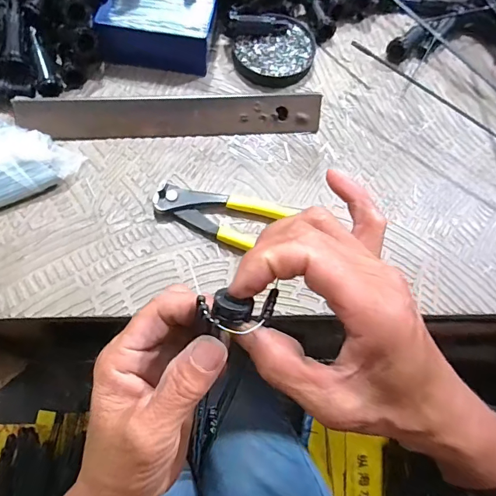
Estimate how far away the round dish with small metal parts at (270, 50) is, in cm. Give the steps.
Endpoints: (231, 51), (315, 51)
Real size ≈ 9.0 cm
Size in pixels = 315 − 231 = 84 px
Focal length ≈ 410 px
Distance from the camera = focal length × real size / size in pixels = 410 × 9.0 / 84 = 43.9 cm
